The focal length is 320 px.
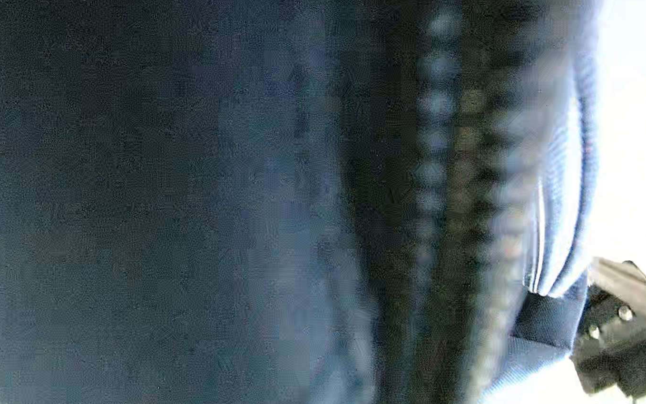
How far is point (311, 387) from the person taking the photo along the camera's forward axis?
0.08 metres

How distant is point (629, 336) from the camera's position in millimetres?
204

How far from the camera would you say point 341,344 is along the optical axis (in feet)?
0.29

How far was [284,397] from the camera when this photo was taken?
0.248ft

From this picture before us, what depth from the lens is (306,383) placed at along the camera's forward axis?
0.253ft

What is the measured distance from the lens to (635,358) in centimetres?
20.1
